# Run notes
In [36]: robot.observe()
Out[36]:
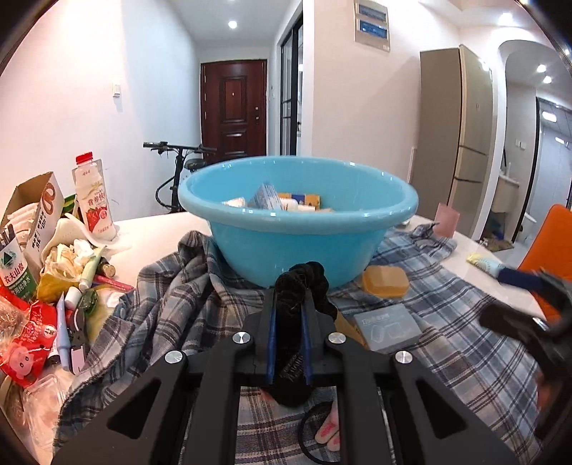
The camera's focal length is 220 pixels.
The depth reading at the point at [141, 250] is 326 millimetres.
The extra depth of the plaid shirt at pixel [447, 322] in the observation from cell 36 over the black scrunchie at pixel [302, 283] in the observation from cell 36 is 81 millimetres.
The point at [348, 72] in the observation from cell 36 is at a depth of 1173 millimetres.
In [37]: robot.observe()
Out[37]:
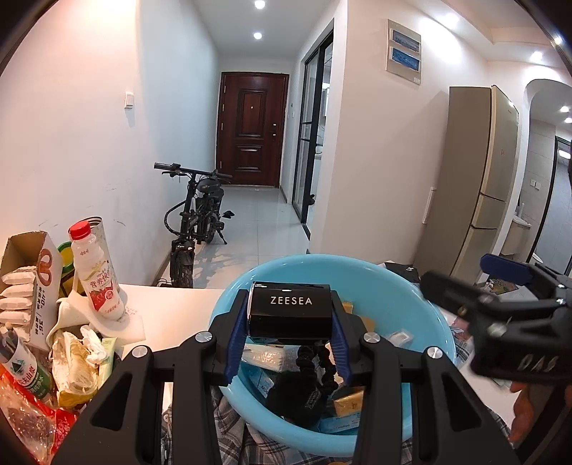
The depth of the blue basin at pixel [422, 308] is 264 millimetres.
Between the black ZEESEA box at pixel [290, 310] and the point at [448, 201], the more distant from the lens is the point at [448, 201].
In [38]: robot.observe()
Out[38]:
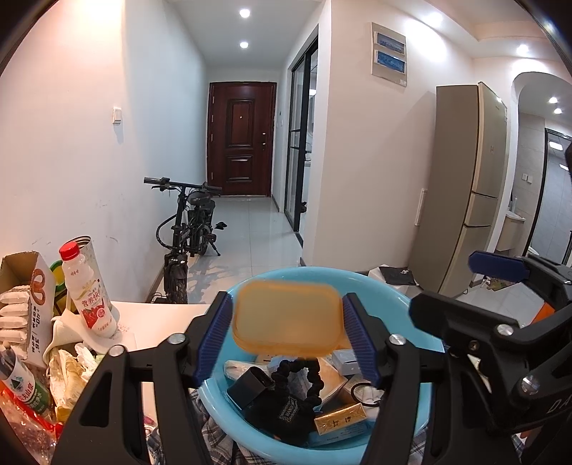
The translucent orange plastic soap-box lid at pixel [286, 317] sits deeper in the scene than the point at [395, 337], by 31 millimetres.
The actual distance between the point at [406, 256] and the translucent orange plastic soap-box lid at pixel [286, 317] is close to 2033 millimetres.
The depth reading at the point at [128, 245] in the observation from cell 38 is 1089 millimetres.
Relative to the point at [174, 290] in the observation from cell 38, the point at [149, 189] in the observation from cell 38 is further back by 197 millimetres.
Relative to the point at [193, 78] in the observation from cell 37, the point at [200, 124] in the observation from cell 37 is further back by 603 millimetres.
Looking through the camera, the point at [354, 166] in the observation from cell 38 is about 1384 millimetres away.
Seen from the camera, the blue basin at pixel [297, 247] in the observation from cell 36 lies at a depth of 184 millimetres.
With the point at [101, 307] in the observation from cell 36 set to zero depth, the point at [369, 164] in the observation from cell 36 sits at 1347 millimetres.
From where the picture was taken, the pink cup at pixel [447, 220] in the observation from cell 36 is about 364 millimetres away.
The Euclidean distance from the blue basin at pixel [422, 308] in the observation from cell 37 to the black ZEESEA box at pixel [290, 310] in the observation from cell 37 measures 267 millimetres.
